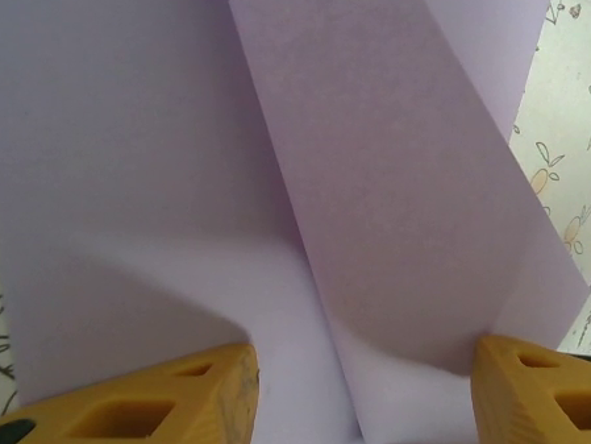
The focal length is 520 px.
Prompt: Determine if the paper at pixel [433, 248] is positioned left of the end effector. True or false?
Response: false

